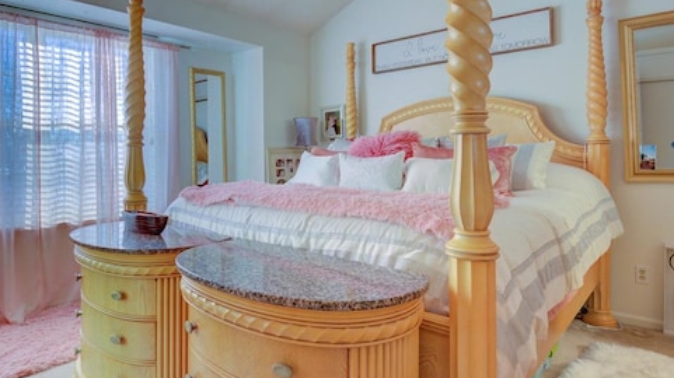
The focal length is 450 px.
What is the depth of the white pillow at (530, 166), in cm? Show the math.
Endpoints: (533, 142), (533, 189)
Physical size: about 26.9 cm
Size in pixels = 189 - 142 = 47 px
Depth = focal length * physical size / size in pixels = 450 * 26.9 / 47 = 257.6 cm
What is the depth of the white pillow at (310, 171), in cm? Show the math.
Endpoints: (287, 181), (338, 181)
Physical size: about 32.8 cm
Size in pixels = 338 - 287 = 51 px
Depth = focal length * physical size / size in pixels = 450 * 32.8 / 51 = 289.4 cm
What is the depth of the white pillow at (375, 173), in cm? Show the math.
Endpoints: (338, 171), (403, 171)
Physical size: about 37.3 cm
Size in pixels = 403 - 338 = 65 px
Depth = focal length * physical size / size in pixels = 450 * 37.3 / 65 = 258.2 cm
